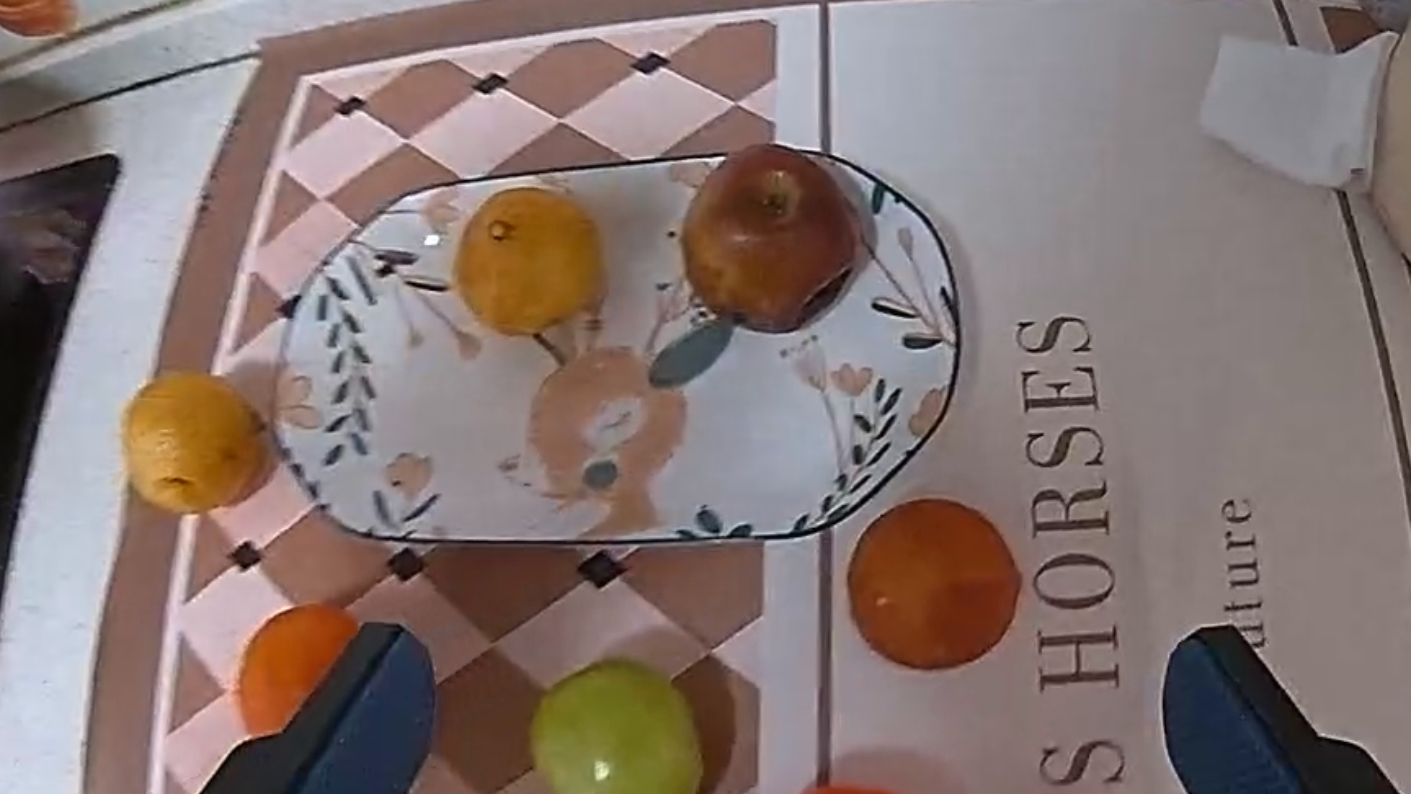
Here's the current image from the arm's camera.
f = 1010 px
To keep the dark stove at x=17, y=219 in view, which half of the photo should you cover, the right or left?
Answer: right
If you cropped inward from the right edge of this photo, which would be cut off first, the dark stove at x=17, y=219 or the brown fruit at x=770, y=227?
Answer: the brown fruit
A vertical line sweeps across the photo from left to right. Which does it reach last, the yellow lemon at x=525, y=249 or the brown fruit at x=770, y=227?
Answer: the brown fruit
